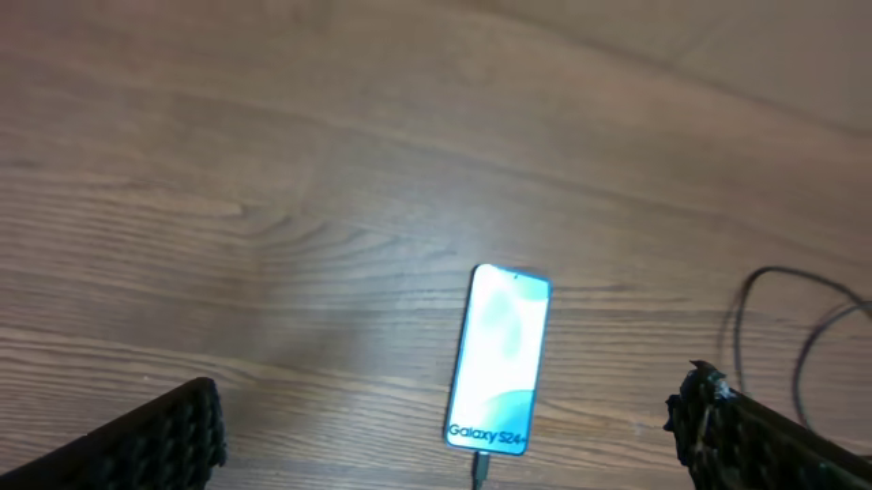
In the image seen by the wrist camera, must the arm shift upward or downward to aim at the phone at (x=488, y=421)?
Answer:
Down
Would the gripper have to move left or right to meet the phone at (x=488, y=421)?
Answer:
Right
